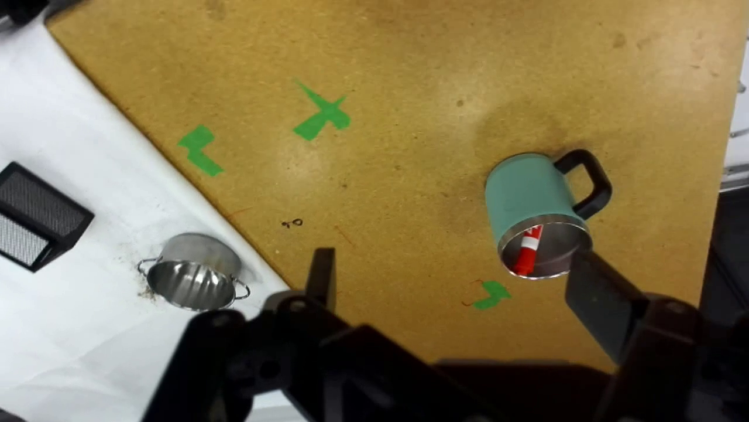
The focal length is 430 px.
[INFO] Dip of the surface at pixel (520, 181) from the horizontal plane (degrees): 90
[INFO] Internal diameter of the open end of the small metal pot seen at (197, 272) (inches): 4.1
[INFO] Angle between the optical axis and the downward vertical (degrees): 43
